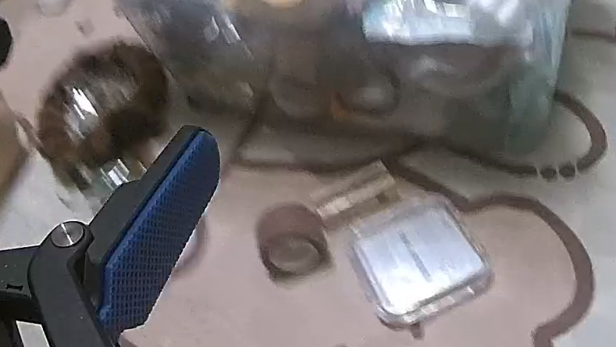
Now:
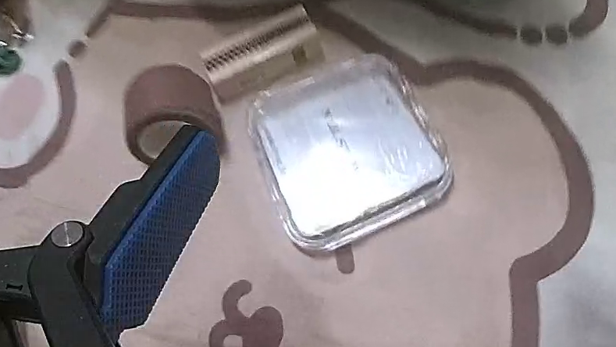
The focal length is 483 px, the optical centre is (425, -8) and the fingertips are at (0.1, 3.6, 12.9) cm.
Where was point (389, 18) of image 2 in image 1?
[446, 169]
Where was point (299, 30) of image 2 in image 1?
[381, 180]
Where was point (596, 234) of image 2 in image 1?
[597, 305]
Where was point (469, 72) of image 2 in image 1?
[504, 202]
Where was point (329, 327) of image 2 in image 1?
out of view
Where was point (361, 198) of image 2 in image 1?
[427, 289]
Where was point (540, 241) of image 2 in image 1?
[555, 313]
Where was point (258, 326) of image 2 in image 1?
out of view
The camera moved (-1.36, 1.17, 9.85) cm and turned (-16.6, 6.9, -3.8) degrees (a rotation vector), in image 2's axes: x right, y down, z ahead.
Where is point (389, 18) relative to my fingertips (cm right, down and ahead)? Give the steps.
Same point in image 1: (446, 169)
Lens distortion: small
Without the rotation = (446, 169) rotated by (16.6, -6.9, 3.8) degrees = (381, 21)
Disparity in x = 381 - 389 = -8 px, too small to triangulate
Depth ≈ 24.5 cm
Right of the camera = (x - centre x) × depth / focal length = (389 - 425) × 24.5 / 483 = -1.8 cm
Down from the camera = (y - centre y) × depth / focal length = (18 - (-8)) × 24.5 / 483 = 1.3 cm
From the fingertips = (right, down, depth) - fingertips = (-1.8, 1.3, 24.5) - (0.1, 3.6, 12.9) = (-1.9, -2.3, 11.6) cm
Between the fingers? no
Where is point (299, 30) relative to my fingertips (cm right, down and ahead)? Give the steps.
Same point in image 1: (381, 180)
Lens distortion: too large to triangulate
Depth ≈ 21.4 cm
Right of the camera ≈ -5.7 cm
Down from the camera ≈ 1.8 cm
From the fingertips = (right, down, depth) - fingertips = (-5.7, 1.8, 21.4) - (0.1, 3.6, 12.9) = (-5.8, -1.8, 8.5) cm
Between the fingers? no
